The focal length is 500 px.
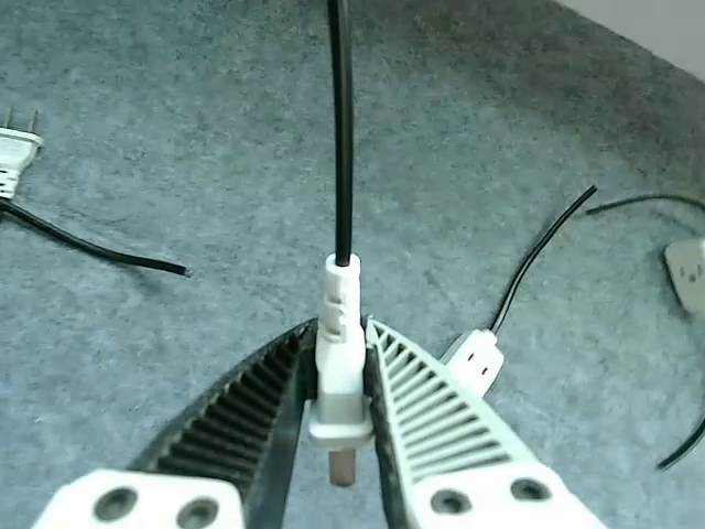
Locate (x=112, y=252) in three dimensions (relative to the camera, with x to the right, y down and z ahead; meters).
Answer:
(-0.135, -0.007, 0.282)

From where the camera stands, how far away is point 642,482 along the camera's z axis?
339 mm

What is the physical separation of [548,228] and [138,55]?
296mm

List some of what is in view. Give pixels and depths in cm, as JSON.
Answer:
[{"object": "grey counter", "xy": [121, 363], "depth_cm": 27.3}, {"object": "spare plug", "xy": [12, 153], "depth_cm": 27.4}]

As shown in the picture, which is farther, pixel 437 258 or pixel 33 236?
pixel 437 258

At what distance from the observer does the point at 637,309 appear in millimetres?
364

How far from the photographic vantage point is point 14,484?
25.0 centimetres

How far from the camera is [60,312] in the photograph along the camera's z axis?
0.890ft

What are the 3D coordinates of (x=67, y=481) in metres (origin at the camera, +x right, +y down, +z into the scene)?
(-0.147, 0.111, 0.257)

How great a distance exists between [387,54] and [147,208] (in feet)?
0.64

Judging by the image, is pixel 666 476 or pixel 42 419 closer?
pixel 42 419

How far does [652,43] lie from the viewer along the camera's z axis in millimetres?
406

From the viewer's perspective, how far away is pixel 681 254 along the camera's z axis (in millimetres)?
371

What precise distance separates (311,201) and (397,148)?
73 mm

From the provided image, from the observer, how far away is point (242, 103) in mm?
320

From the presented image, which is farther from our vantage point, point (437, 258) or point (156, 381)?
point (437, 258)

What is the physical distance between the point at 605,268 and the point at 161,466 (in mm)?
356

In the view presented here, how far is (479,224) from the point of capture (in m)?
0.34
